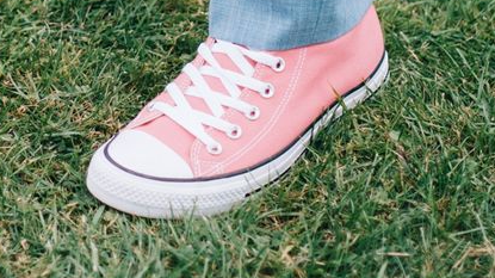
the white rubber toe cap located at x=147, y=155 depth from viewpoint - 104.9 centimeters.
